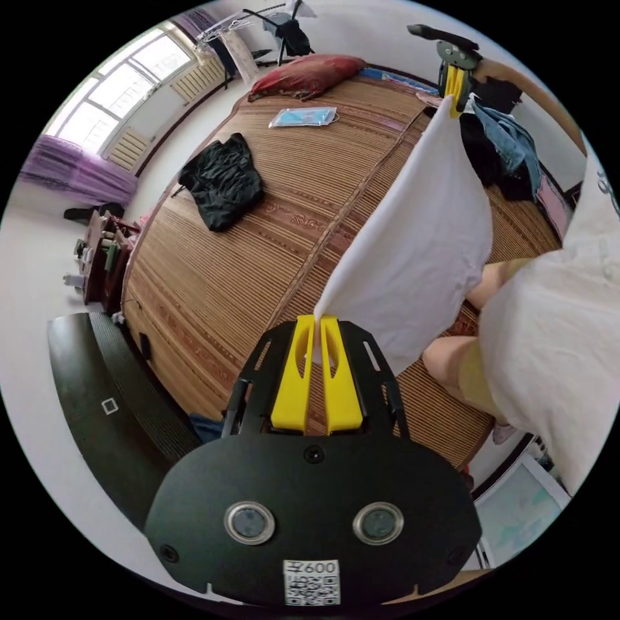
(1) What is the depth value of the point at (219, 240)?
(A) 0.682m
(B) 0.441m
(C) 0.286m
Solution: A
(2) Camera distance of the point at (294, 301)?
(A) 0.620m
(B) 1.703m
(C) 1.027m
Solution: A
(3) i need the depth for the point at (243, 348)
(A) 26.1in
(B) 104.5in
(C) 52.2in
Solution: A
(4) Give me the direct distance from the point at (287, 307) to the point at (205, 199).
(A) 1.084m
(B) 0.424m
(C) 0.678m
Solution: C
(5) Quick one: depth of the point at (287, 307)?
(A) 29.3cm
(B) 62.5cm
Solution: B
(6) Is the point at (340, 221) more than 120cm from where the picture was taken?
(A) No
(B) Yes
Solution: A
